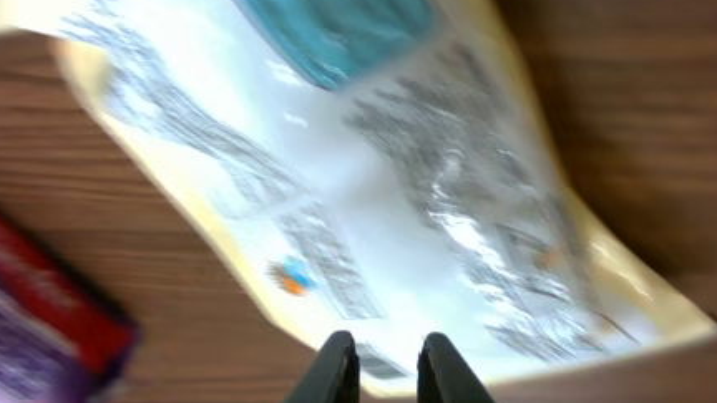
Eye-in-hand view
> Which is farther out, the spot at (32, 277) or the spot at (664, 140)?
the spot at (32, 277)
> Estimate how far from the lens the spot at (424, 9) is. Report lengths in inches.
4.2 inches
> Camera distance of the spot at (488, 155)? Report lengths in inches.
4.9 inches
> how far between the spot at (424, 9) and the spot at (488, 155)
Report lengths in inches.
1.5 inches
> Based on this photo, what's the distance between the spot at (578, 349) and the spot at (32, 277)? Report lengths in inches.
8.3 inches
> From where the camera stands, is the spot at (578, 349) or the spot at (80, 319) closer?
the spot at (578, 349)
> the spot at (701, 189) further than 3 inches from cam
yes
